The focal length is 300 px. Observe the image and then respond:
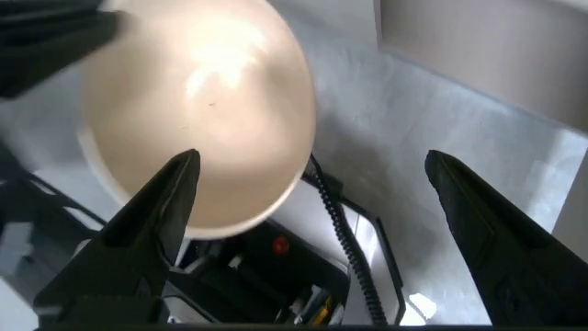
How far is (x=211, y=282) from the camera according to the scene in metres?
0.546

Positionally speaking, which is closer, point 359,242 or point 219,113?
point 219,113

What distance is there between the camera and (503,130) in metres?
0.636

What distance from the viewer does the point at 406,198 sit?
0.699 metres

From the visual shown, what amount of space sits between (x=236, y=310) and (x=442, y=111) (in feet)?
1.941

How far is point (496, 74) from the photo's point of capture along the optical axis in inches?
17.78

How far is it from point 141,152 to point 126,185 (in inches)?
0.99

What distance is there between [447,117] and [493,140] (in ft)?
0.347

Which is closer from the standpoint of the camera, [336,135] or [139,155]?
[139,155]

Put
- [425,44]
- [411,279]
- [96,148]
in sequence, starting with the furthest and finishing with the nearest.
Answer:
[411,279] > [425,44] > [96,148]

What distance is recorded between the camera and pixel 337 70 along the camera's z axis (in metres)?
0.734

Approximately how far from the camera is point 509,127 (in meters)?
0.633

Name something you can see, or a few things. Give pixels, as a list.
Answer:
- bowl (197,110)

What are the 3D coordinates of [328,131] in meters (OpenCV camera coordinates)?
(0.093, -0.084, 0.753)

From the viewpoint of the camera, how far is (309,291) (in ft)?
1.934

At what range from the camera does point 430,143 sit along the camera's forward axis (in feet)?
2.232

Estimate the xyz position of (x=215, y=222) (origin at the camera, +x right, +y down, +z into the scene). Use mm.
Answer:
(-45, 34, 177)

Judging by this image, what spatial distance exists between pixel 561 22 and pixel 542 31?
0.074 ft
